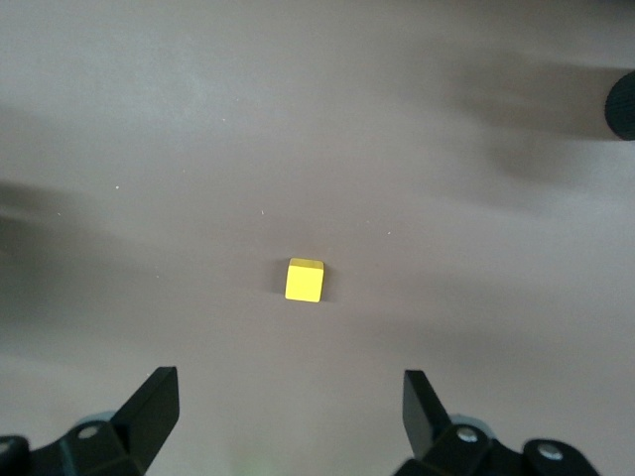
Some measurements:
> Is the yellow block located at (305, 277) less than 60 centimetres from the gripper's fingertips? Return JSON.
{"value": true}
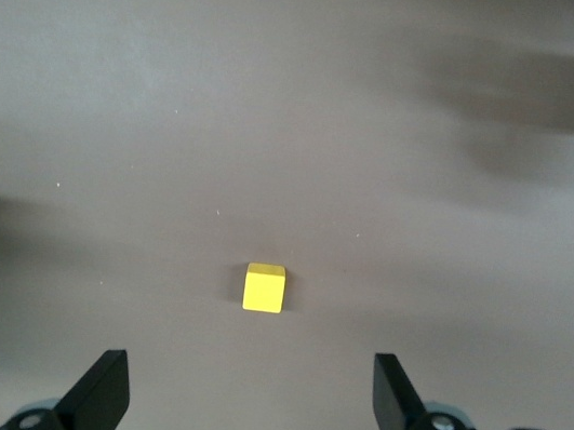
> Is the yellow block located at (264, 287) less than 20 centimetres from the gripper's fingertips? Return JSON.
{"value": false}
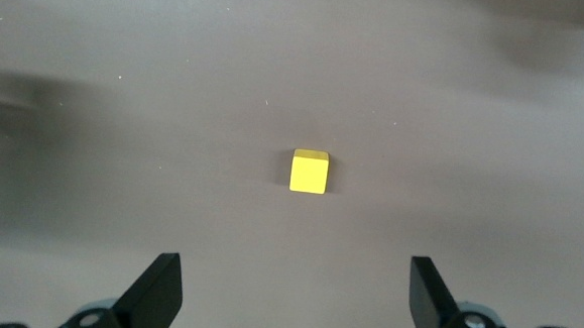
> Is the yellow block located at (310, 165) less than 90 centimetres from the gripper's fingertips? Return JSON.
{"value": true}
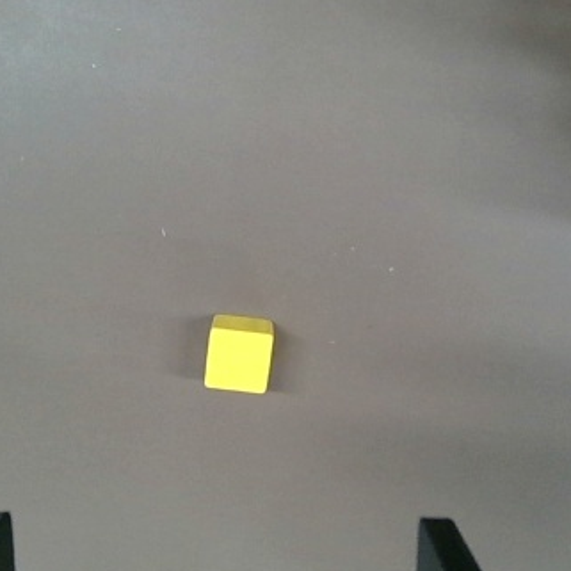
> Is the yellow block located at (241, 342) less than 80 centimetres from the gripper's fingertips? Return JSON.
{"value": true}
